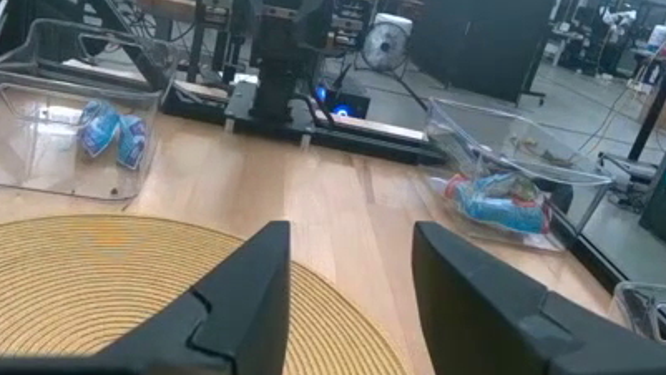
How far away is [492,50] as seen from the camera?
487.4cm

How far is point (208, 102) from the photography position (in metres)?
0.75

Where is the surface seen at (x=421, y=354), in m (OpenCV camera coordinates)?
(0.063, 0.120, 0.397)

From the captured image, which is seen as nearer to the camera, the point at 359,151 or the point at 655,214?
the point at 359,151

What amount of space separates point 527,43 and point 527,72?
25.3cm

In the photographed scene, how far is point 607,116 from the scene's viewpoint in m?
4.57

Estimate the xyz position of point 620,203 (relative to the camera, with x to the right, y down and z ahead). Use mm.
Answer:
(1969, 103, 3786)

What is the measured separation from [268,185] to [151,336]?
0.54m

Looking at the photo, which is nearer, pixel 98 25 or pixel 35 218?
pixel 35 218

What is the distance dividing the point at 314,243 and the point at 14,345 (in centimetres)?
26.6

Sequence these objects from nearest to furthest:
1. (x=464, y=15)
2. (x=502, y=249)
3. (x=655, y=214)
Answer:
(x=502, y=249) → (x=655, y=214) → (x=464, y=15)

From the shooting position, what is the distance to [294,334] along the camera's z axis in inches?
14.99

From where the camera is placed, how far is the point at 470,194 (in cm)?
63.4

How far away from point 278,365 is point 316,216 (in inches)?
18.35

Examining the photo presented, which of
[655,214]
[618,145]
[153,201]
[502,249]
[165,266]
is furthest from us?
[618,145]

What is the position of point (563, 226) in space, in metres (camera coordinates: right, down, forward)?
(0.257, 0.043, 0.616)

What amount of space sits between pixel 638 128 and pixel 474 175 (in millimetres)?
4309

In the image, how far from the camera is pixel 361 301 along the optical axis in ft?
1.44

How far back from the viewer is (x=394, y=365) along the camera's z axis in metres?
0.38

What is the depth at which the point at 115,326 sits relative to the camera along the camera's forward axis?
338 mm

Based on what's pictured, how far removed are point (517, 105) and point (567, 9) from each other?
3.599ft

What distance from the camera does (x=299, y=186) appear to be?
0.62 metres

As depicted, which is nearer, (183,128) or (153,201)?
(153,201)
